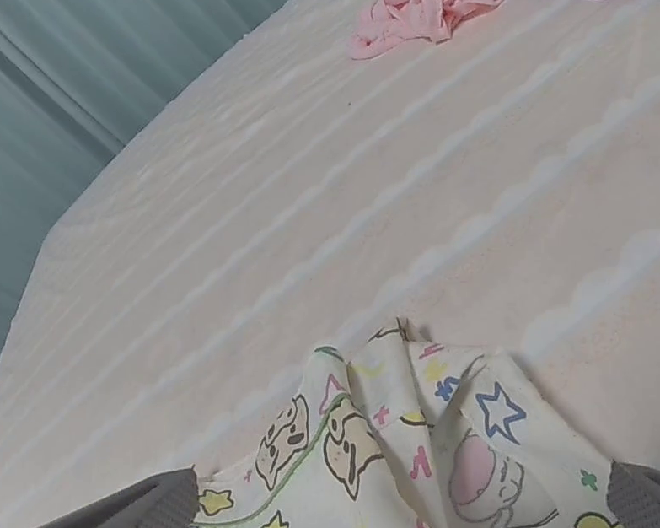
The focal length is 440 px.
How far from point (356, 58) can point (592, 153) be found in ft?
1.159

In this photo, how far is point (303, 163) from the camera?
413mm

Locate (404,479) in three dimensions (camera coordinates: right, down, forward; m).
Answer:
(0.028, 0.087, 0.164)

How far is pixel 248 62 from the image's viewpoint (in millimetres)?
854

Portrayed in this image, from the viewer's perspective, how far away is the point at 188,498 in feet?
0.296

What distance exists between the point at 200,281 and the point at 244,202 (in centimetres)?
9.4

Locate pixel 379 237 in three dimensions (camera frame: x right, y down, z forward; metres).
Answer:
(0.032, -0.017, 0.283)

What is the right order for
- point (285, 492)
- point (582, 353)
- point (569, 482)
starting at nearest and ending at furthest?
point (569, 482) → point (582, 353) → point (285, 492)

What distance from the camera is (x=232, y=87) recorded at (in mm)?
807

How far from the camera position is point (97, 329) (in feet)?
1.700

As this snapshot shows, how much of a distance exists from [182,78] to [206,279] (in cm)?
130.0

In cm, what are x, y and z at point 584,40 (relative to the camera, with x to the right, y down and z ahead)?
(18.3, -16.6, 26.6)

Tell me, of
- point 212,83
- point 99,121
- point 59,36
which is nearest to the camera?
point 212,83

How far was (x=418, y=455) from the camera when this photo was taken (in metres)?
0.159

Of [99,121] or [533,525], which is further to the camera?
[99,121]

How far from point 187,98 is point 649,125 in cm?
104.5

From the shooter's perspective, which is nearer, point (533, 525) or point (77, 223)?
point (533, 525)

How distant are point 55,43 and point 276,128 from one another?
1.267m

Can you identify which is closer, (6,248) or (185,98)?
(185,98)

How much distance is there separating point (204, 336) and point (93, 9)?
1.417 meters

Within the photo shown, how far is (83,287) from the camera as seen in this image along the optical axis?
663mm

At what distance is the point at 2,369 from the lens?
2.586 ft

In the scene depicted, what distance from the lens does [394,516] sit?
14.6cm
